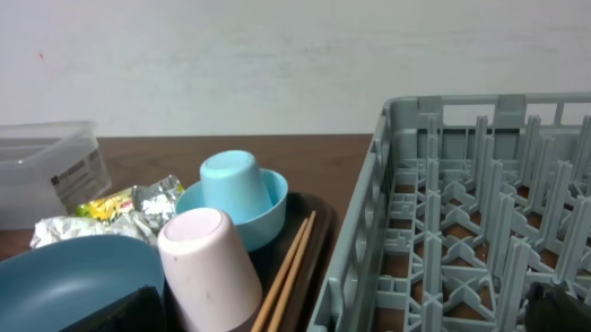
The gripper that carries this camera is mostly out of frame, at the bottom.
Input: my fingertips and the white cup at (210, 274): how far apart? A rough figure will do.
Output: 20 centimetres
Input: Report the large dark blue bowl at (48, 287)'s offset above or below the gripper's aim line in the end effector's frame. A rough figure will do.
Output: down 15 centimetres
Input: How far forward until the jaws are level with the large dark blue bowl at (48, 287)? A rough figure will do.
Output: 19 centimetres
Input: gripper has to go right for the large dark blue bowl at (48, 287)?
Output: nope
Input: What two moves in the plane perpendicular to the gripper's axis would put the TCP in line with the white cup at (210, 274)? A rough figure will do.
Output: left 9 centimetres / down 10 centimetres
